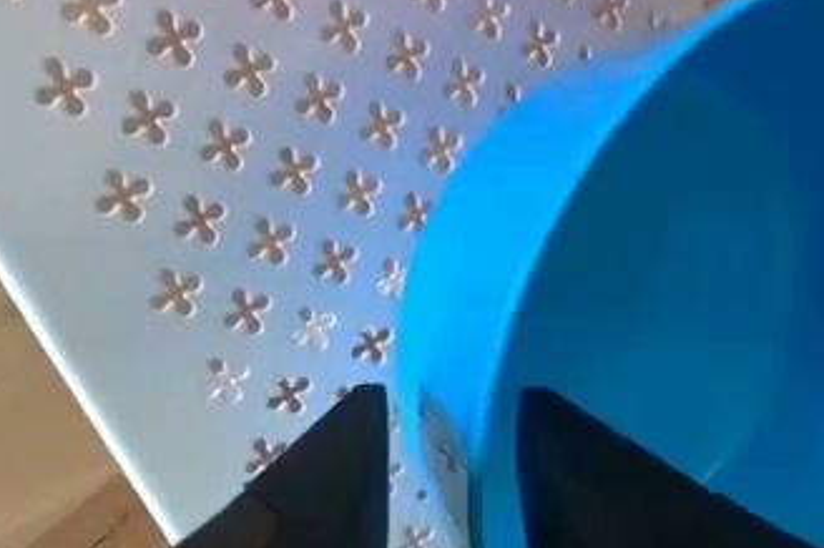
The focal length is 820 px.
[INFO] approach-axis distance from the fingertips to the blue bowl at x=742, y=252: 5.5 centimeters
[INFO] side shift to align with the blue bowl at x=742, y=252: 5.8 centimeters to the right
